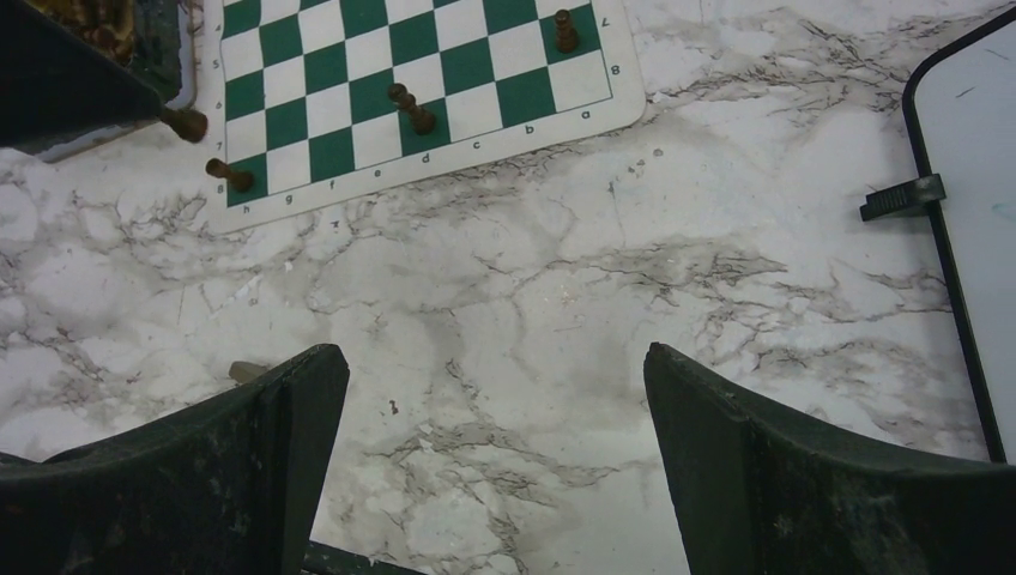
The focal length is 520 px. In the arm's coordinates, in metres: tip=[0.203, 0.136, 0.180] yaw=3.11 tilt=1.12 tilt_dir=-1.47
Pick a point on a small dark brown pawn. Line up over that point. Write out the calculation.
Small dark brown pawn: at (241, 179)
Spot straight below the gripper: (580, 386)
Gap right in the picture ≈ -0.244 m
Gap up in the picture ≈ 0.157 m
Picture right, in the arm's axes = (cos(yaw), sin(yaw)) = (cos(3.11), sin(3.11)) = (-1.000, 0.032)
Picture up, in the arm's axes = (-sin(yaw), cos(yaw)) = (-0.032, -1.000)
Move = gap right × picture right + gap up × picture up = -0.244 × (-1.000, 0.032) + 0.157 × (-0.032, -1.000) = (0.239, -0.165) m
Target = tip + move = (0.203, 0.136) + (0.239, -0.165) = (0.442, -0.029) m
Length of the move = √(0.239² + (-0.165)²) = 0.290 m
Already lined up (within 0.02 m)? 0.290 ≥ 0.02, so no
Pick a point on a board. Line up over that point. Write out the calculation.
Board: at (304, 60)
Spot straight below the gripper: (580, 386)
Gap right in the picture ≈ -0.203 m
Gap up in the picture ≈ 0.255 m
Picture right, in the arm's axes = (cos(yaw), sin(yaw)) = (cos(3.11), sin(3.11)) = (-1.000, 0.032)
Picture up, in the arm's axes = (-sin(yaw), cos(yaw)) = (-0.032, -1.000)
Move = gap right × picture right + gap up × picture up = -0.203 × (-1.000, 0.032) + 0.255 × (-0.032, -1.000) = (0.195, -0.261) m
Target = tip + move = (0.203, 0.136) + (0.195, -0.261) = (0.398, -0.125) m
Length of the move = √(0.195² + (-0.261)²) = 0.326 m
Already lined up (within 0.02 m)? 0.326 ≥ 0.02, so no
